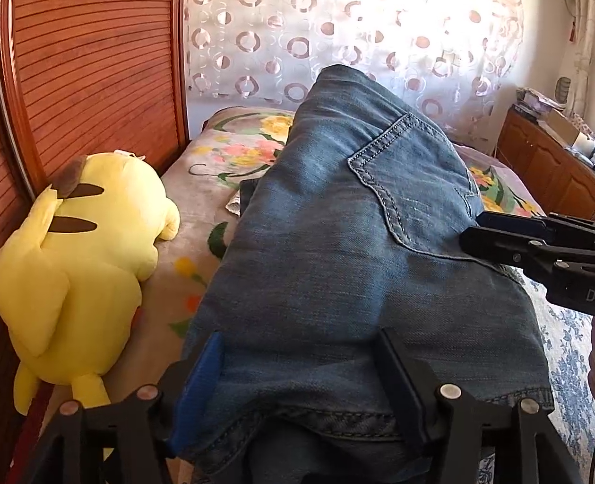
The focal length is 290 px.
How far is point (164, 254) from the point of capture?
1.571 feet

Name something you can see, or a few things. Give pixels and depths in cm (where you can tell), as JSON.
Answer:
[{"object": "yellow plush", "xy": [81, 267], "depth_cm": 31.9}, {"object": "bed", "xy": [586, 394]}, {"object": "wood headboard", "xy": [81, 63]}]

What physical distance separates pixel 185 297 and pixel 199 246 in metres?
0.113

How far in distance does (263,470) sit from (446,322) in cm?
8.7

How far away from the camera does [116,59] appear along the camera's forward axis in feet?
1.699

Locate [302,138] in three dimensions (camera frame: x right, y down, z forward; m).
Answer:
(0.003, -0.062, 0.166)

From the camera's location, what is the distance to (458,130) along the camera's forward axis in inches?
69.22

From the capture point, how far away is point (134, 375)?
1.058 feet

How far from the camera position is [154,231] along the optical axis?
0.439 m

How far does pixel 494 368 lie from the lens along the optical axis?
0.088m

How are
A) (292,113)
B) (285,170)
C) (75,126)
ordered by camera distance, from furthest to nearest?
1. (292,113)
2. (75,126)
3. (285,170)

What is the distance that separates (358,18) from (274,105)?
0.827 metres

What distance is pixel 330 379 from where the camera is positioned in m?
0.085

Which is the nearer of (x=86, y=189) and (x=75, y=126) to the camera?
(x=86, y=189)

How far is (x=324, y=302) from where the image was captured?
102 millimetres

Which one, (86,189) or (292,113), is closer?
(86,189)

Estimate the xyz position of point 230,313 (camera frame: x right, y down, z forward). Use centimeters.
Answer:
(-2.5, 2.6, 10.2)
